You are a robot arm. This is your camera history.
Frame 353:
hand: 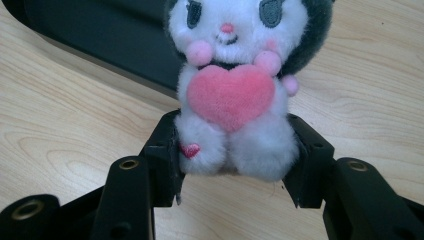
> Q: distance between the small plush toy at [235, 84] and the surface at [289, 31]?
2.4 centimeters.
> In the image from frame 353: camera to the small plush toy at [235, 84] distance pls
6.8 centimeters.
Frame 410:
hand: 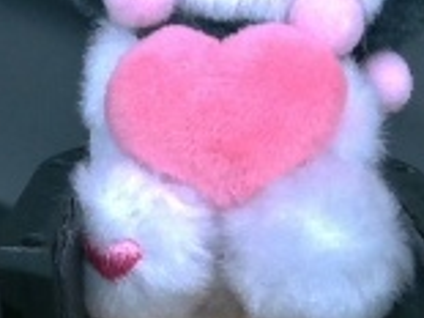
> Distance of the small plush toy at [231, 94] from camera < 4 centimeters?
No.
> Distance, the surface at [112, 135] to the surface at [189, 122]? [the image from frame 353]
14.8 centimeters.
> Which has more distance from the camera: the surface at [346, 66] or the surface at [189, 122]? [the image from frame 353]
The surface at [346, 66].
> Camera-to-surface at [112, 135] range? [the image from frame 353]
19.7 centimeters.
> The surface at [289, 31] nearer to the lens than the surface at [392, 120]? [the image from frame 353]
Yes.
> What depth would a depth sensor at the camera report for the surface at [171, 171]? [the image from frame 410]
7.0 centimeters.
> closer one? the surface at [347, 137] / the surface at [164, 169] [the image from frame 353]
The surface at [164, 169].
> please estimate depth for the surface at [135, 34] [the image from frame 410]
7.7 centimeters.
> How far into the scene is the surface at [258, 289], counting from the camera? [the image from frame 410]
7.1 centimeters.
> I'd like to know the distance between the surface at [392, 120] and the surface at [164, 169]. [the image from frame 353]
22.1 centimeters.
